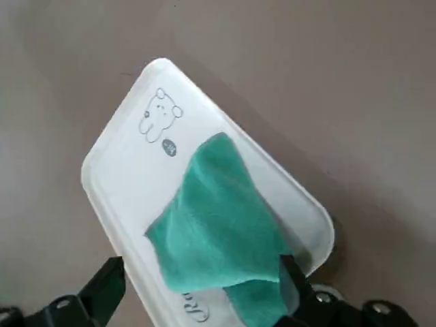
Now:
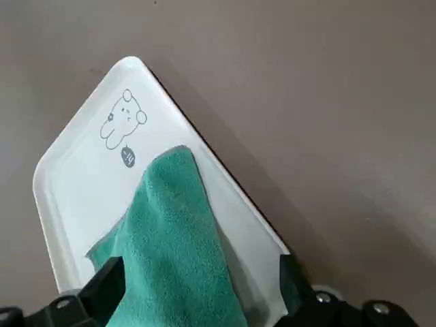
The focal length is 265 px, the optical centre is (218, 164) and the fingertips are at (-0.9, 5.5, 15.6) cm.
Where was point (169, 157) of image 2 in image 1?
[213, 143]
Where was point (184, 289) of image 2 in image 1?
[245, 244]
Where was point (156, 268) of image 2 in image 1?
[218, 231]
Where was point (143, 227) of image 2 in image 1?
[200, 202]
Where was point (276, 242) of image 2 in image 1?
[311, 200]
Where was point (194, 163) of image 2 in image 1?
[234, 146]
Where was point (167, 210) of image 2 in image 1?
[221, 186]
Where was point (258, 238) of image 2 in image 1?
[294, 199]
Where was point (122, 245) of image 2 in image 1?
[181, 220]
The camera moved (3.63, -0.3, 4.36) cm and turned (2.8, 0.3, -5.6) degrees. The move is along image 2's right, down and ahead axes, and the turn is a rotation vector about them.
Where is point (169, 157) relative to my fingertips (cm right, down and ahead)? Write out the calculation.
Same point in image 1: (213, 143)
Lens distortion: small
With the camera's turn undone = (213, 143) rotated by (-2.8, -0.3, 5.6) degrees = (213, 156)
Shift in x = 213 - 169 = 44 px
Pixels from centre = 213 - 218 = -5 px
Depth = (focal length * move right - pixels from centre * move ahead) / shift = (265 * 3.63 - (-5) * 4.36) / 44 = (961.95 - (-21.8)) / 44 = 983.75 / 44 = 22.4 cm
Right of the camera = (x - centre x) * depth / focal length = (169 - 218) * 22.4 / 265 = -4.1 cm
Down from the camera = (y - centre y) * depth / focal length = (157 - 164) * 22.4 / 265 = -0.6 cm
Offset = (right, down, depth) - fingertips = (-4.1, -0.6, 22.4) - (-0.9, 5.5, 15.6) = (-3.2, -6.1, 6.8) cm
If I closed now, would that point be between the fingertips? no
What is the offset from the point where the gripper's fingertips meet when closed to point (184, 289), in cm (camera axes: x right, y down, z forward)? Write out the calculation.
Same point in image 1: (245, 244)
Lens distortion: small
With the camera's turn undone = (245, 244) rotated by (-2.8, -0.3, 5.6) degrees = (235, 261)
Shift in x = 235 - 184 = 51 px
Pixels from centre = 235 - 218 = 17 px
Depth = (focal length * move right - pixels from centre * move ahead) / shift = (265 * 3.63 - 17 * 4.36) / 51 = (961.95 - 74.12) / 51 = 887.83 / 51 = 17.4 cm
Right of the camera = (x - centre x) * depth / focal length = (184 - 218) * 17.4 / 265 = -2.2 cm
Down from the camera = (y - centre y) * depth / focal length = (289 - 164) * 17.4 / 265 = 8.2 cm
Offset = (right, down, depth) - fingertips = (-2.2, 8.2, 17.4) - (-0.9, 5.5, 15.6) = (-1.3, 2.7, 1.8) cm
If I closed now, would that point be between the fingertips? no
